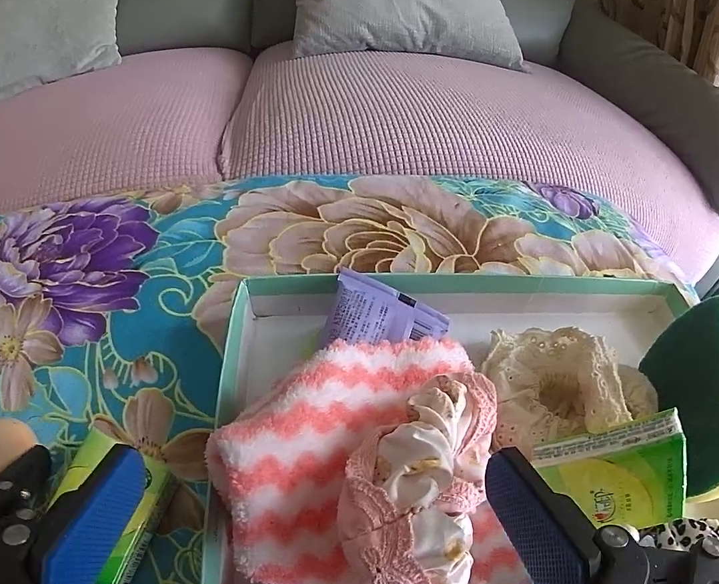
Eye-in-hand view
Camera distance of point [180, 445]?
approximately 173 millimeters

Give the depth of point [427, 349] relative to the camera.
approximately 169 millimeters

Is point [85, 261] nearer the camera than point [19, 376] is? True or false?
false

